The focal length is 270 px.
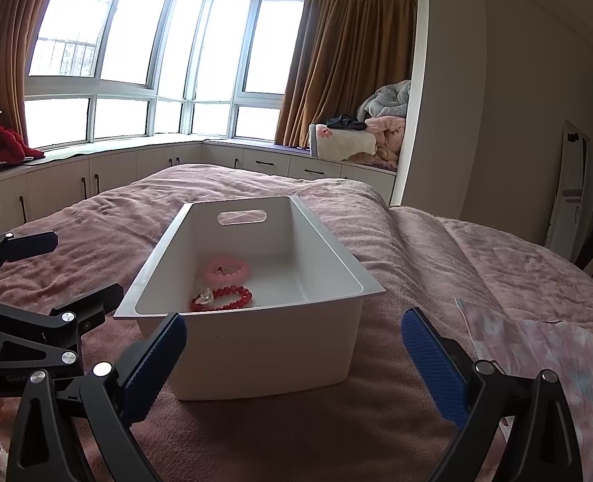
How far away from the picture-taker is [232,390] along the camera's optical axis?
0.187m

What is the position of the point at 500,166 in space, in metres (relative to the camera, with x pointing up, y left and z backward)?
(0.460, -1.289, -1.269)

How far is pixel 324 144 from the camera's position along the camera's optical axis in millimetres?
1687

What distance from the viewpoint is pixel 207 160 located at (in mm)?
1907

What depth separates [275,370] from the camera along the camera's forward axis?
185 millimetres

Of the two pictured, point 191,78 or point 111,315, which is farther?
point 191,78

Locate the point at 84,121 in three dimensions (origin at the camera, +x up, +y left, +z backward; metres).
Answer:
(0.837, 1.512, -1.302)

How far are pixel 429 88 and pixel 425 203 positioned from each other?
65.8 centimetres

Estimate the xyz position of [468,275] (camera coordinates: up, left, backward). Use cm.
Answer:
(-7.0, -33.8, -44.3)

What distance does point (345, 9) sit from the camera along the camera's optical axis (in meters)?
1.650

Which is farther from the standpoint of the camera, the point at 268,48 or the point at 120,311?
the point at 268,48

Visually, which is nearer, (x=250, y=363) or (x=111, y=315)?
(x=250, y=363)

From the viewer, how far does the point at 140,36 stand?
143.6 centimetres

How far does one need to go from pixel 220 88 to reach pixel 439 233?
2519 millimetres

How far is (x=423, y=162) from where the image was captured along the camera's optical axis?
4.300ft

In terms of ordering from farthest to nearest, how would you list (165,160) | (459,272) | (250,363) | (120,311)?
1. (165,160)
2. (459,272)
3. (250,363)
4. (120,311)

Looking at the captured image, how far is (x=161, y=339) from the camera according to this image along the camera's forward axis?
83 mm

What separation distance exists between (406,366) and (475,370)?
180mm

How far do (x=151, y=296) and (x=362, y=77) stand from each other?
7.710ft

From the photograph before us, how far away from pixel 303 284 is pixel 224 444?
0.236m

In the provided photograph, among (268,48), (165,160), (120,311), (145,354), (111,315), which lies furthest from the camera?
(268,48)

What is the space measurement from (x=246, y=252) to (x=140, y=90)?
7.075 ft

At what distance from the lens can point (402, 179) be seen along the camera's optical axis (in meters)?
1.489
